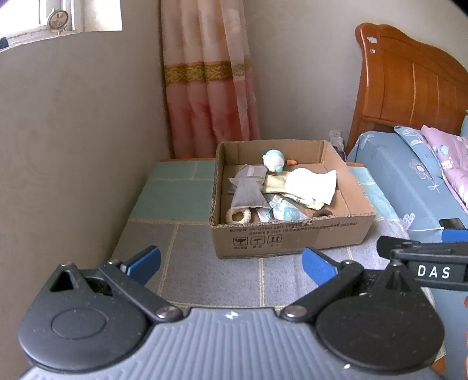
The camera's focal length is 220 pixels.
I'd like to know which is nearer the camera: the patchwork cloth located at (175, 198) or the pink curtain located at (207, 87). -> patchwork cloth
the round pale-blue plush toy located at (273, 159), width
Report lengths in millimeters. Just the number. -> 49
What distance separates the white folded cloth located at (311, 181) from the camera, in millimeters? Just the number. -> 443
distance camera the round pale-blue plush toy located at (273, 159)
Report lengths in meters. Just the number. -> 0.454
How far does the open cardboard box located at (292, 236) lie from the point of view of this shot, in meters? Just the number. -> 0.302
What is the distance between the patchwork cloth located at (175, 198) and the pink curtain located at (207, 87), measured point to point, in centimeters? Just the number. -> 44.0
